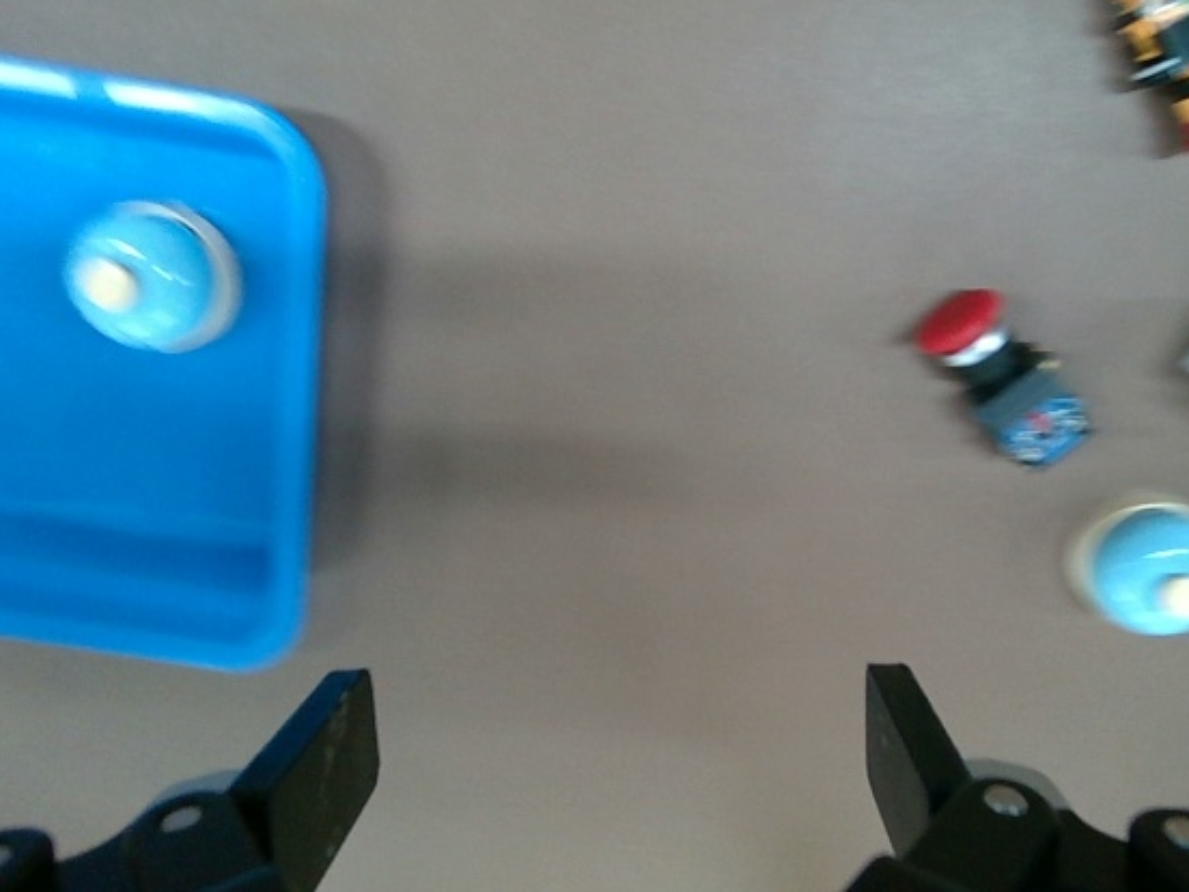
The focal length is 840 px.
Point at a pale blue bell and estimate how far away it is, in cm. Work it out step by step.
Pixel: (149, 274)
Opposite edges: (145, 350), (163, 202)
Size in the image = sqrt((163 - 145)^2 + (350 - 202)^2) = 149 px
Real size: about 6.5 cm
Depth = focal length * real size / size in the image = 840 * 6.5 / 149 = 36.6 cm
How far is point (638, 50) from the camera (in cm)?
35.1
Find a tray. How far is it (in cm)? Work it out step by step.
Pixel: (110, 569)
Opposite edges: (154, 82), (154, 658)
Size in the image = 658 - 82 = 576 px
Real size: about 26.3 cm
Depth = focal length * real size / size in the image = 840 * 26.3 / 576 = 38.4 cm
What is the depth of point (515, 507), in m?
0.40
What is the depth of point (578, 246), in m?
0.37
